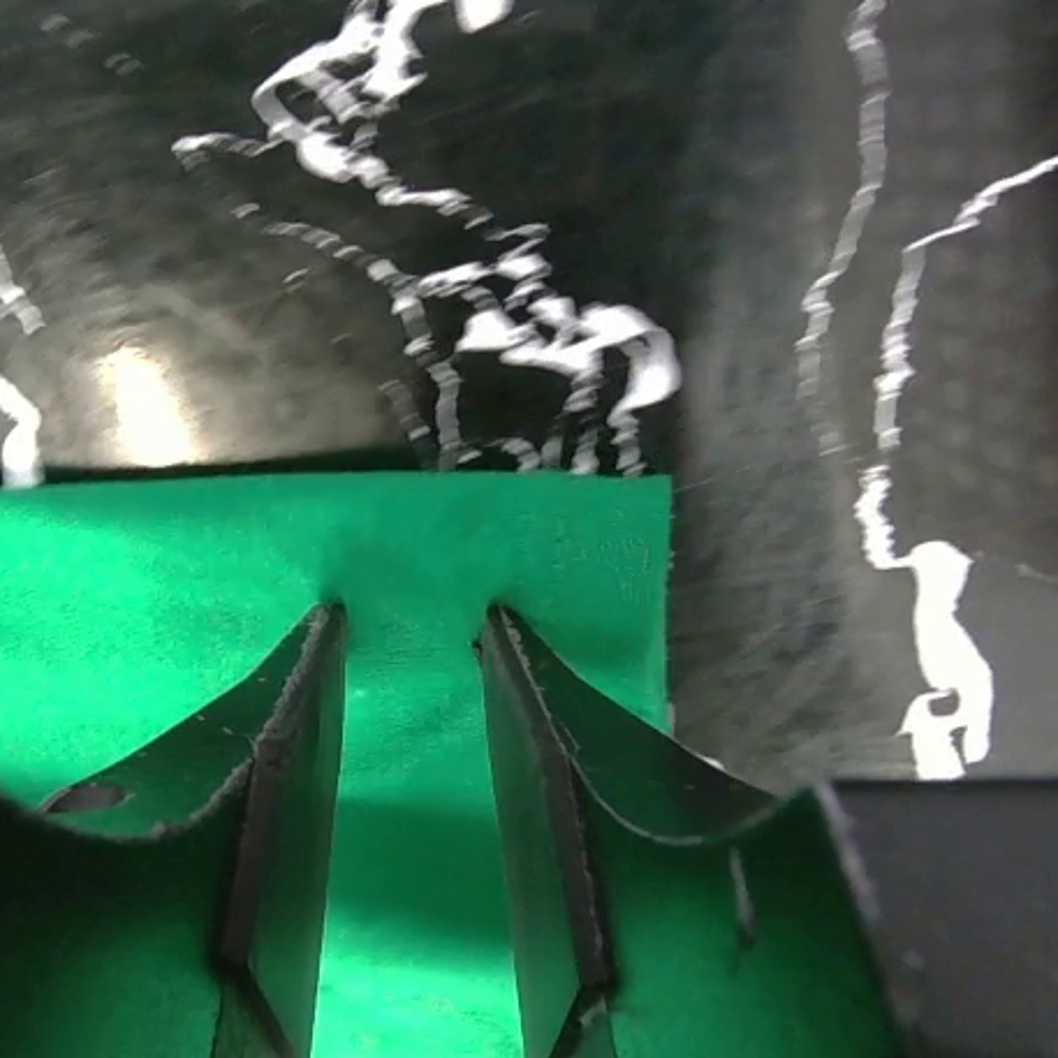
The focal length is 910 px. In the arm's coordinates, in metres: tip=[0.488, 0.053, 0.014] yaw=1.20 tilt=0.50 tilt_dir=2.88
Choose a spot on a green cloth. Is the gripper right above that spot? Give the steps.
Green cloth: pixel (3, 635)
Going straight down, the gripper lands at: (410, 630)
Error right in the picture ≈ -0.068 m
Error up in the picture ≈ -0.002 m
Picture right, in the arm's axes = (cos(yaw), sin(yaw)) = (cos(1.20), sin(1.20)) = (0.362, 0.932)
Picture up, in the arm's axes = (-sin(yaw), cos(yaw)) = (-0.932, 0.362)
Move = error right × picture right + error up × picture up = -0.068 × (0.362, 0.932) + (-0.002) × (-0.932, 0.362) = (-0.023, -0.064) m
Target = tip + move = (0.488, 0.053) + (-0.023, -0.064) = (0.465, -0.011) m
Length of the move = √((-0.023)² + (-0.064)²) = 0.068 m
Lined up (within 0.02 m)? 0.068 ≥ 0.02, so no
